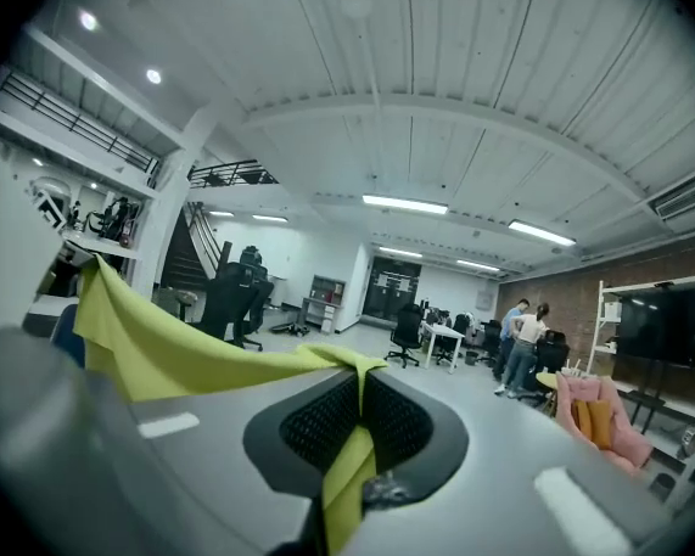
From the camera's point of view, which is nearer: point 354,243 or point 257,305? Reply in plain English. Comparing point 354,243 and point 257,305, the smaller distance from the camera belongs to point 257,305.
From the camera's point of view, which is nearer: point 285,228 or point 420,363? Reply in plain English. Comparing point 285,228 and point 420,363, the smaller distance from the camera belongs to point 420,363.
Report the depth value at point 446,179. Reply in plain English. The picture puts point 446,179 at a depth of 2.05 meters.
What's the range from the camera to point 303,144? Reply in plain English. The z-distance from the camera to point 303,144 is 2.10 meters.
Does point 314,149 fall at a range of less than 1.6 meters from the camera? no
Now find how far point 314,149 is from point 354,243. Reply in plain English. Point 354,243 and point 314,149 are 2.41 meters apart.
